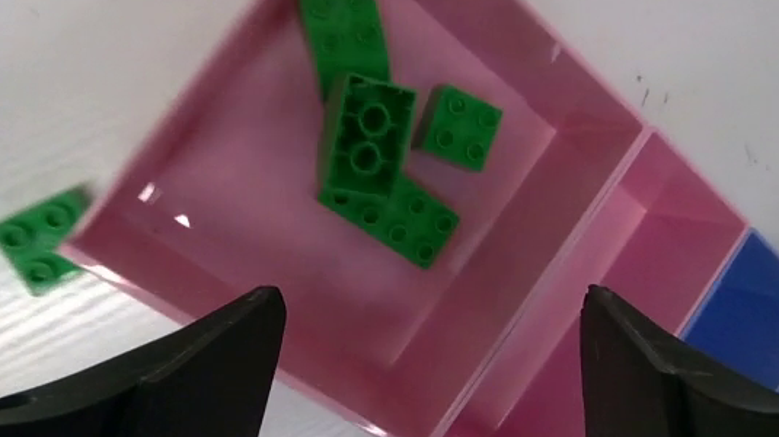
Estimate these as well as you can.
In standard pixel coordinates, does the dark green lego @ column 28, row 238 have a smaller x-coordinate than the green brick @ column 341, row 19? -> yes
If the green brick @ column 341, row 19 were turned to face away from the dark green lego @ column 28, row 238, which way would it face in the image, right or left? -> right
Trimming the image upward from its lower edge, which of the green brick @ column 341, row 19 or the dark green lego @ column 28, row 238 is the first to be trimmed off? -> the dark green lego
